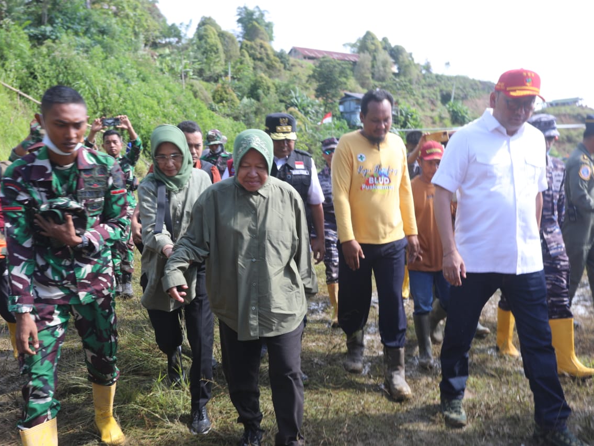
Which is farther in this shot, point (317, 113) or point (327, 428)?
point (317, 113)

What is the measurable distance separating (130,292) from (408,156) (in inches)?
158

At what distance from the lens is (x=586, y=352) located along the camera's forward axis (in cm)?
438

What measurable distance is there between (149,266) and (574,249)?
4.15 metres

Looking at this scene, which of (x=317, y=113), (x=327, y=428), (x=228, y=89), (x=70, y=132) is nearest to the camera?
(x=70, y=132)

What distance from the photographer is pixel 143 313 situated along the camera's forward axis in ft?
17.1

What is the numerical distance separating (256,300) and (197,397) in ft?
3.34

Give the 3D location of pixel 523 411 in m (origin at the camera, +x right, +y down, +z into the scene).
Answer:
(1.58, 1.31, 3.27)

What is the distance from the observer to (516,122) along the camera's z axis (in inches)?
115

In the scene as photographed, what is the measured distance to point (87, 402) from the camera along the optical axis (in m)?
3.59

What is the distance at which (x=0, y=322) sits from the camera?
5353mm

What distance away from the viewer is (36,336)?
2520mm

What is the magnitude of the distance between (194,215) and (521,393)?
274 cm

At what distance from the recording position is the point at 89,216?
277 cm

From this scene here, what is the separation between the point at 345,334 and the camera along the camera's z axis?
183 inches

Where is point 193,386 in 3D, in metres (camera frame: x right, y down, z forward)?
(-0.70, 1.10, 3.23)

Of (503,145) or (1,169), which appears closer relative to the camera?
(503,145)

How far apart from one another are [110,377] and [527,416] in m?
2.76

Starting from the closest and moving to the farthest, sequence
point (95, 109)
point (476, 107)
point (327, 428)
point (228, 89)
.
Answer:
point (327, 428)
point (95, 109)
point (228, 89)
point (476, 107)

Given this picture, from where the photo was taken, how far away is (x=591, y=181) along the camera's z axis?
4.72 m

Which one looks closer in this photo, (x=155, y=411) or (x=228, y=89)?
(x=155, y=411)

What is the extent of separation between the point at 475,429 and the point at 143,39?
26136mm

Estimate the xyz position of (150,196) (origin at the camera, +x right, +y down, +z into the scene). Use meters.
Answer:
(-1.00, -0.18, 3.29)
